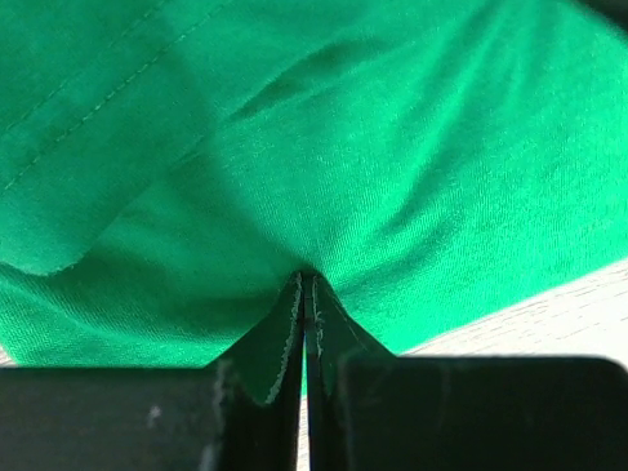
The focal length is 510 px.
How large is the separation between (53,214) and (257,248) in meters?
0.051

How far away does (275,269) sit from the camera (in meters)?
0.146

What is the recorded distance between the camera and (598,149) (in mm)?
150

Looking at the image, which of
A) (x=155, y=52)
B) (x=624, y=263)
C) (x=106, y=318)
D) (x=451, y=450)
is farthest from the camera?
(x=624, y=263)

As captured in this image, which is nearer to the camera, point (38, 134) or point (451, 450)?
point (451, 450)

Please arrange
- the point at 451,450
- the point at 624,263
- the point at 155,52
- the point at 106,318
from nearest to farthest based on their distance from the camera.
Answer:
the point at 451,450 → the point at 155,52 → the point at 106,318 → the point at 624,263

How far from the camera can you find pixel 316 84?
0.120 m

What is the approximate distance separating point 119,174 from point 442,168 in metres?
0.086

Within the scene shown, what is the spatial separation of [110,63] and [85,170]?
2.5 cm

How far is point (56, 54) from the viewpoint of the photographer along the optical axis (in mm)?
104

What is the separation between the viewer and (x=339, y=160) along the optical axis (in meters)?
0.133

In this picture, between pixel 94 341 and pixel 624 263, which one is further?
pixel 624 263

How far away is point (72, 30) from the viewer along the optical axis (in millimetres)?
103

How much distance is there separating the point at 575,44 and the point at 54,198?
5.29 inches

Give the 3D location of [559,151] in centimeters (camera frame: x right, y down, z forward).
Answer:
(7.3, -2.5, 14.8)

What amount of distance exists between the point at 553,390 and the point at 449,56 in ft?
0.353

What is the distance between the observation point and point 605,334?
0.222 meters

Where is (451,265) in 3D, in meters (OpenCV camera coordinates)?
(0.044, 0.009, 0.163)

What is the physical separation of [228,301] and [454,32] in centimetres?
9.3

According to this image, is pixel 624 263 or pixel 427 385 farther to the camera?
pixel 624 263

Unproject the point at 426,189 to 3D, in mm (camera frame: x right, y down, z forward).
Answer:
(32, -13, 145)

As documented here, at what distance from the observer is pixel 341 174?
0.136 metres

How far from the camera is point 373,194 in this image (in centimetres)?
14.1
